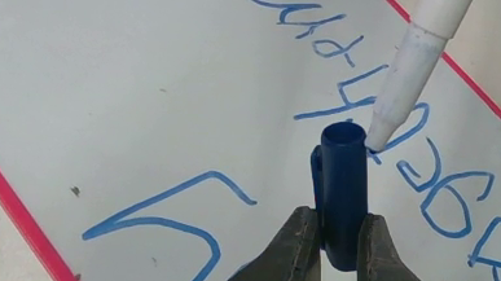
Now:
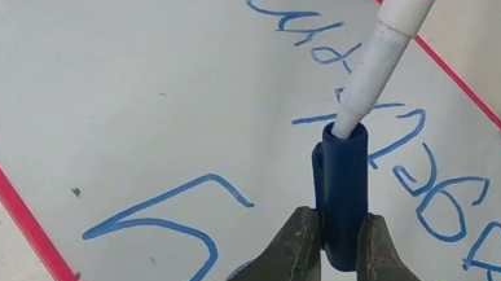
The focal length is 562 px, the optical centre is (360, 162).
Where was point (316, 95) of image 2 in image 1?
[318, 89]
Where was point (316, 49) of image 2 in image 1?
[318, 42]
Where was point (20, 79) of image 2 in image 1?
[16, 75]
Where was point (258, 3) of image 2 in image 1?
out of view
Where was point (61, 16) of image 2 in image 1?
[58, 9]
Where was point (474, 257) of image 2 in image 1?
[479, 253]
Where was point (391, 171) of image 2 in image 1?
[395, 166]
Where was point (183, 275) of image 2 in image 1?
[185, 274]
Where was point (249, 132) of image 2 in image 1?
[250, 128]
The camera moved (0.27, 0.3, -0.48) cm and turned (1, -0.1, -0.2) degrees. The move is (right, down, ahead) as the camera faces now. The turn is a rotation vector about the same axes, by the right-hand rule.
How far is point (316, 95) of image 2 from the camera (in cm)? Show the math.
In image 1: (318, 89)
Lens distortion: small
Without the rotation = (318, 89) rotated by (-1, 0.1, 0.2) degrees = (319, 99)
Disparity in y = 99 - 95 = 4 px, too small to triangulate
Estimated depth: about 32.4 cm
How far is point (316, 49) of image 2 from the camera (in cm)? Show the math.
In image 1: (318, 42)
Lens distortion: small
Without the rotation = (318, 42) rotated by (-1, 0.1, 0.2) degrees = (320, 52)
Disparity in x = 320 - 316 = 4 px, too small to triangulate
Estimated depth: about 34.7 cm
